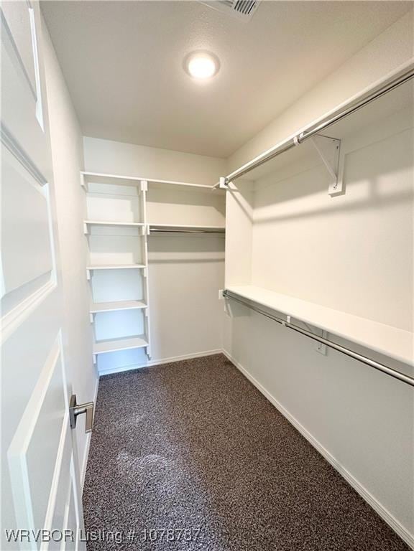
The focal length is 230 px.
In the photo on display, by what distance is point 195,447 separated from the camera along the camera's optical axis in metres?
1.69

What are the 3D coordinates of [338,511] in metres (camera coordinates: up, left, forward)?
(-1.32, -0.73, 1.28)

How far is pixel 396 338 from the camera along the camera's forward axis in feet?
3.47

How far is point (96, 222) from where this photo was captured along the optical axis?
208cm

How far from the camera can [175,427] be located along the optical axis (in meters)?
1.88

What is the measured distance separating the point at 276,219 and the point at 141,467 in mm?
2118

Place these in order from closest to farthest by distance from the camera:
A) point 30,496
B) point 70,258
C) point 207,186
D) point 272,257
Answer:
point 30,496 → point 70,258 → point 272,257 → point 207,186

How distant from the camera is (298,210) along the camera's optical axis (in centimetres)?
177

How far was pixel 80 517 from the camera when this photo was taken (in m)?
0.81

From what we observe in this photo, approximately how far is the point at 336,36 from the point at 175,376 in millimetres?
2931

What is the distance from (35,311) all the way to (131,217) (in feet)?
7.28

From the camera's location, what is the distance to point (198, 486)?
1.41m

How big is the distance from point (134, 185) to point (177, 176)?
0.49m

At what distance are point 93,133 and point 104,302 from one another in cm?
168

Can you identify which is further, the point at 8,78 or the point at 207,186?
the point at 207,186

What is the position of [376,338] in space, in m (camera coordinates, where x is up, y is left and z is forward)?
(-0.29, -0.79, 1.06)

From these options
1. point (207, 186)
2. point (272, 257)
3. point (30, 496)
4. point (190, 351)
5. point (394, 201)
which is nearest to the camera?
point (30, 496)

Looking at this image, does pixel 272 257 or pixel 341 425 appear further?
pixel 272 257

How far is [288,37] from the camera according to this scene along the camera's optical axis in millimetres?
1180

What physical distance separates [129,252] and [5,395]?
2.35 meters

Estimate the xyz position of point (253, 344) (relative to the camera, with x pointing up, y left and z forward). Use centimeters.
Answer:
(-74, -50, 245)

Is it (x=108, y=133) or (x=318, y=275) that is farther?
(x=108, y=133)

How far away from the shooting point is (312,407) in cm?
172
